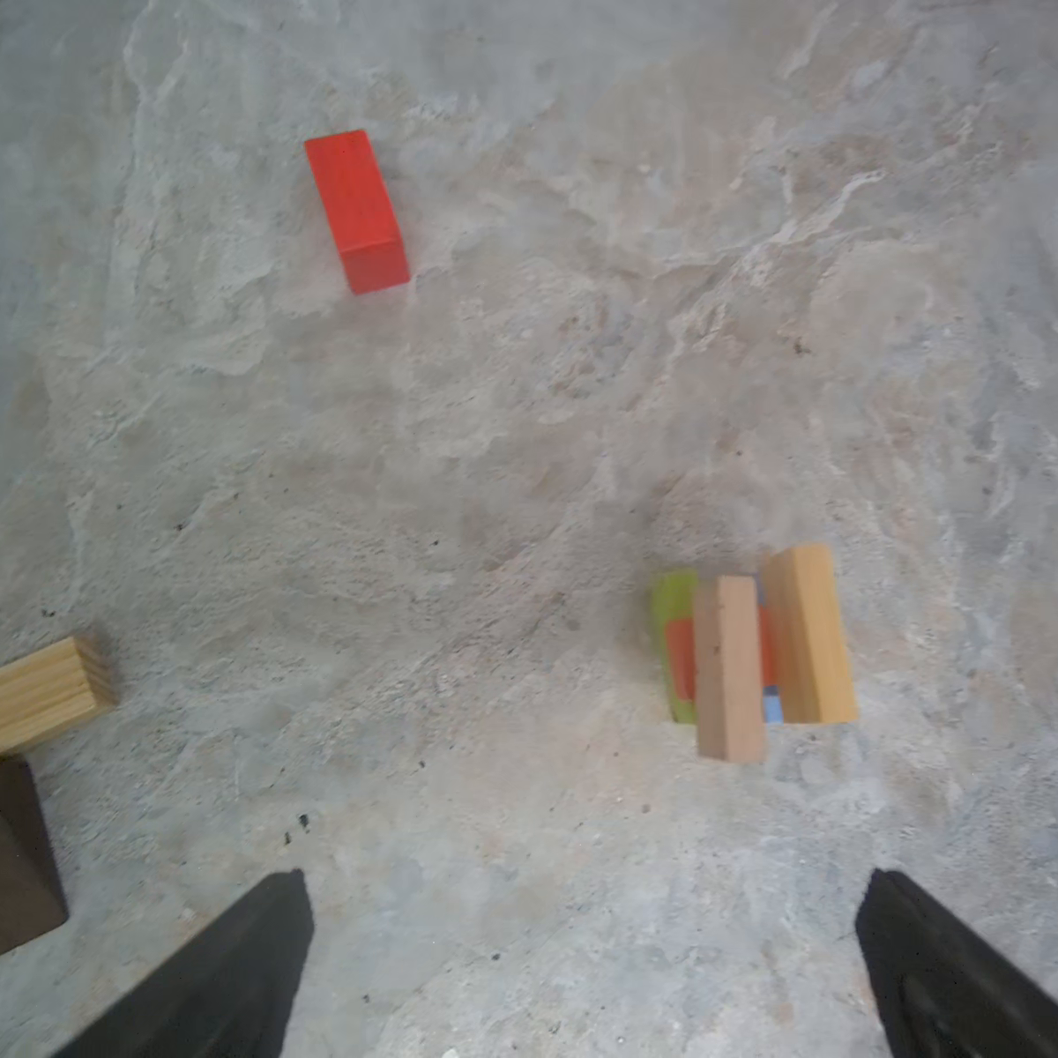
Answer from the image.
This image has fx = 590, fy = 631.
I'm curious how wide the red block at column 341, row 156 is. 2.9 centimetres.
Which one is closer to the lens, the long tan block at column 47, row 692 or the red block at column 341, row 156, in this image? The long tan block.
